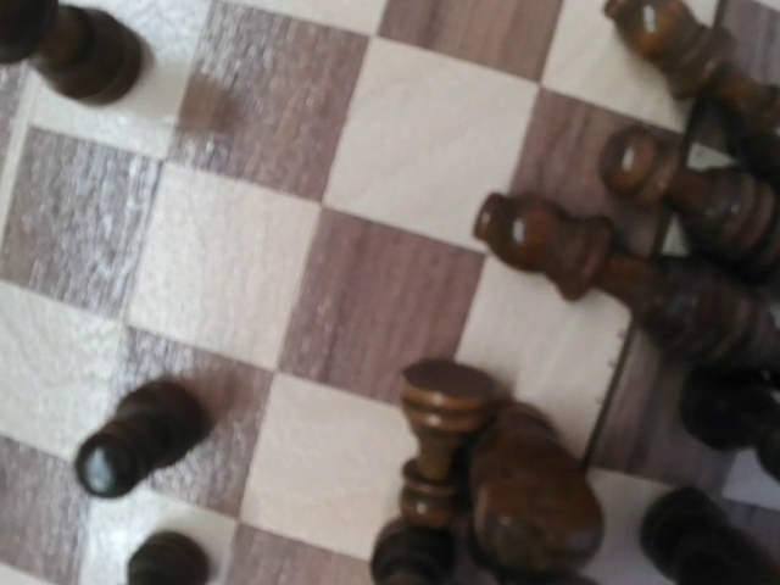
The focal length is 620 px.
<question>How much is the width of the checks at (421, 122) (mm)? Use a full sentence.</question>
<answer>Width-wise, the checks at (421, 122) comes in at 30 millimetres.</answer>
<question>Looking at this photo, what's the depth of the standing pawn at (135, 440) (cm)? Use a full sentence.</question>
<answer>Measured from the camera, the standing pawn at (135, 440) is 9.0 centimetres away.</answer>
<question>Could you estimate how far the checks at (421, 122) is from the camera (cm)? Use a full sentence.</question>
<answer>The checks at (421, 122) appears at a camera distance of 10.4 centimetres.</answer>
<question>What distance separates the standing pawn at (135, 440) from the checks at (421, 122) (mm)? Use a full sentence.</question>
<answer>Between the standing pawn at (135, 440) and the checks at (421, 122), the distance is 70 millimetres.</answer>
